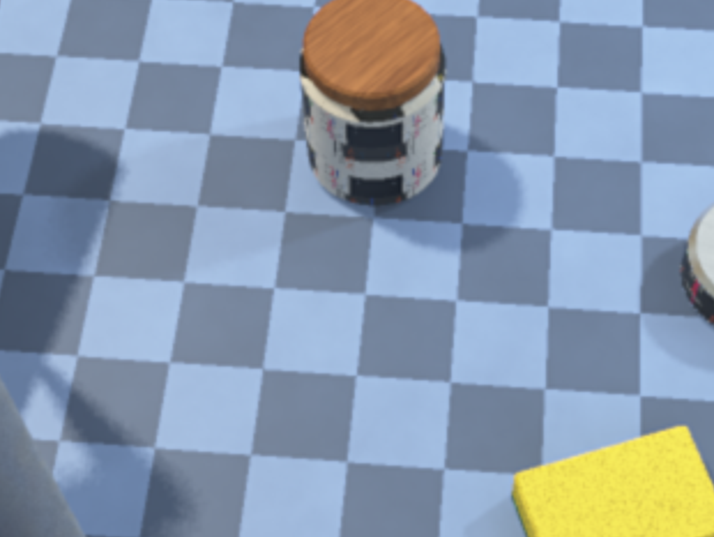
Estimate the camera's range to the jar at pixel 374,97. Answer in a sentence.
The jar at pixel 374,97 is at a depth of 81.5 centimetres.

Estimate the camera's range to the sponge at pixel 618,512. Answer in a sentence.
The sponge at pixel 618,512 is at a depth of 76.9 centimetres.

Estimate the camera's range to the point at 365,10. Answer in a sentence.
The point at 365,10 is at a depth of 84.5 centimetres.

Estimate the camera's range to the point at 572,466. Answer in a sentence.
The point at 572,466 is at a depth of 78.4 centimetres.

Estimate the camera's range to the point at 215,374. Answer in a sentence.
The point at 215,374 is at a depth of 85.0 centimetres.

Estimate the camera's range to the point at 703,268. Answer in a sentence.
The point at 703,268 is at a depth of 83.6 centimetres.

